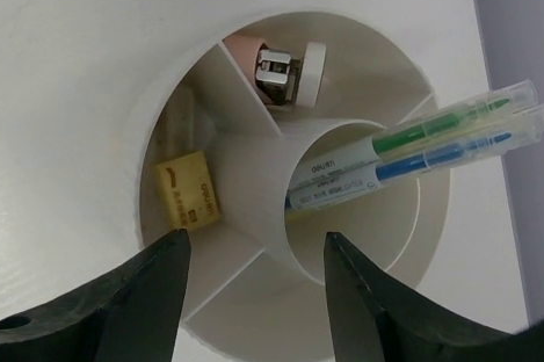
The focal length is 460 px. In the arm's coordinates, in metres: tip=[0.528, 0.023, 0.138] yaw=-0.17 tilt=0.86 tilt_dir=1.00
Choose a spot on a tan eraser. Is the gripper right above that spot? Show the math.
Tan eraser: pixel (187, 193)
Going straight down, the gripper lands at: (208, 216)
Offset right in the image: about -0.009 m
Offset up in the image: about 0.011 m
Image right, in the arm's axes = (cos(yaw), sin(yaw)) = (cos(-0.17), sin(-0.17)) = (0.986, -0.169)
Image up, in the arm's axes = (-sin(yaw), cos(yaw)) = (0.169, 0.986)
Move = offset right * image right + offset up * image up = -0.009 * (0.986, -0.169) + 0.011 * (0.169, 0.986) = (-0.007, 0.012) m
Goal = tip + move = (0.528, 0.023) + (-0.007, 0.012) = (0.521, 0.035) m
Distance to move = sqrt((-0.007)^2 + 0.012^2) = 0.014 m
Lined up (within 0.02 m)? 0.014 < 0.02, so yes
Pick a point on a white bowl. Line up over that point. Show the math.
White bowl: pixel (240, 344)
Going straight down, the gripper lands at: (208, 216)
Offset right in the image: about 0.009 m
Offset up in the image: about -0.054 m
Image right, in the arm's axes = (cos(yaw), sin(yaw)) = (cos(-0.17), sin(-0.17)) = (0.986, -0.169)
Image up, in the arm's axes = (-sin(yaw), cos(yaw)) = (0.169, 0.986)
Move = offset right * image right + offset up * image up = 0.009 * (0.986, -0.169) + (-0.054) * (0.169, 0.986) = (0.000, -0.055) m
Goal = tip + move = (0.528, 0.023) + (0.000, -0.055) = (0.528, -0.032) m
Distance to move = sqrt(0.000^2 + (-0.055)^2) = 0.055 m
Already lined up (within 0.02 m)? 0.055 >= 0.02, so no
